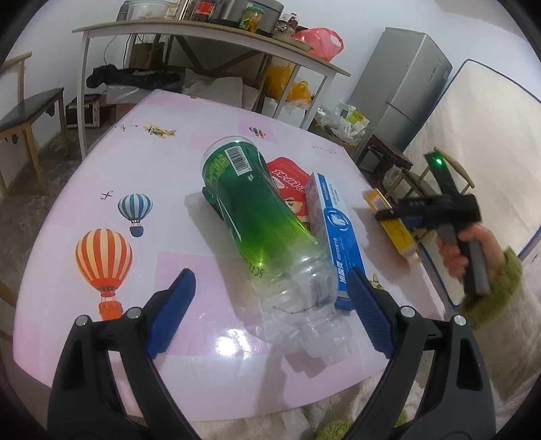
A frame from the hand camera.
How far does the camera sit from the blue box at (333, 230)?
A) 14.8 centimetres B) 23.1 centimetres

B)

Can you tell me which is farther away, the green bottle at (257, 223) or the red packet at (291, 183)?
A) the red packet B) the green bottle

A)

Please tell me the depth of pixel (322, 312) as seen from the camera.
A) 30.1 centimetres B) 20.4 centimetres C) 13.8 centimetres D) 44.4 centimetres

C)

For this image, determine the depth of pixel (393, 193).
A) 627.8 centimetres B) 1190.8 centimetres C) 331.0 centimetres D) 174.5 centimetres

D)

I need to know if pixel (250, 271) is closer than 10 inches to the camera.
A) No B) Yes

B)

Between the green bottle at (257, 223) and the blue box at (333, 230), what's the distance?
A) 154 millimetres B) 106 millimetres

B)

